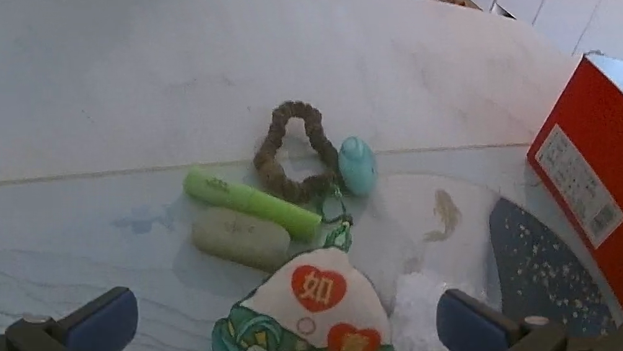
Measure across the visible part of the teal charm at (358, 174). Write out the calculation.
Physical size: about 3.8 cm
Edge pixels: (353, 136), (361, 197)
Size in pixels = sqrt((361 - 353)^2 + (197 - 136)^2) = 62 px
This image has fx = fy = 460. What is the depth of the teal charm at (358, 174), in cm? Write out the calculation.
Distance = focal length * physical size / size in pixels = 460 * 3.8 / 62 = 28.2 cm
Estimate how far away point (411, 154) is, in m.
0.332
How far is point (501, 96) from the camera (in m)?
0.427
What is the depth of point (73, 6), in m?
0.396
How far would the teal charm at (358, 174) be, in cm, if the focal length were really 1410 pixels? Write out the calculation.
Distance = focal length * physical size / size in pixels = 1410 * 3.8 / 62 = 86.4 cm
